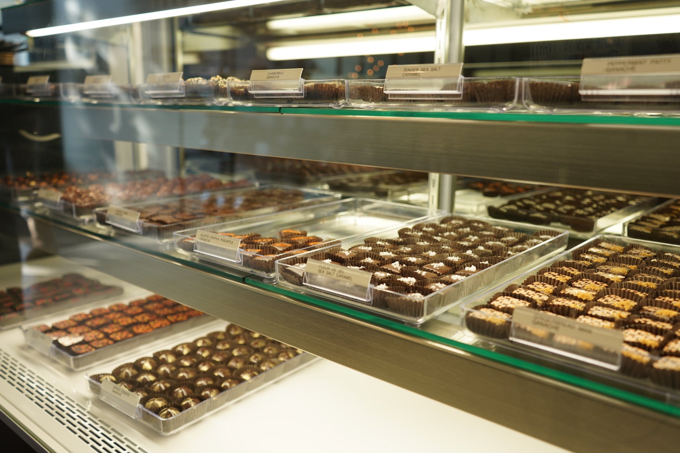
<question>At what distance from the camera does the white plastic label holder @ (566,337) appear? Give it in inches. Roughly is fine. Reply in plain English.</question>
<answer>The white plastic label holder @ (566,337) appears at a camera distance of 21 inches.</answer>
